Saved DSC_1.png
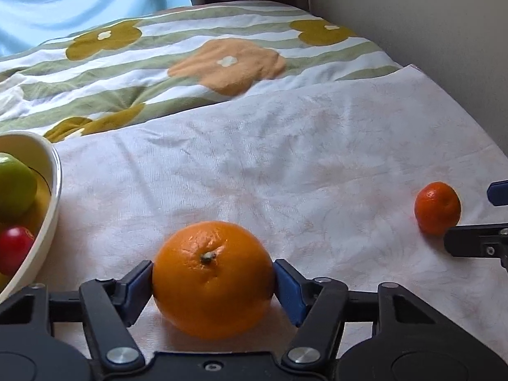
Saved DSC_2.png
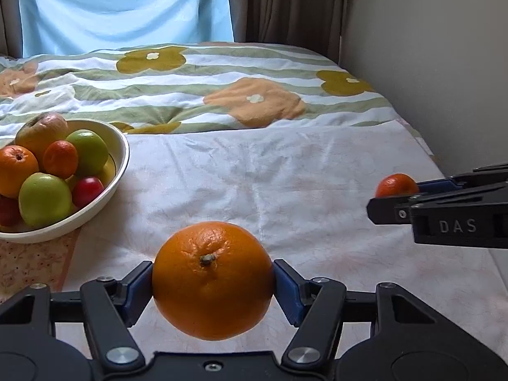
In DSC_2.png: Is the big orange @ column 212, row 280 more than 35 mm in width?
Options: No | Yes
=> Yes
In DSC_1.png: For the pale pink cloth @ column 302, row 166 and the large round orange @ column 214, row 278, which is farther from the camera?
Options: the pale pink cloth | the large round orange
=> the pale pink cloth
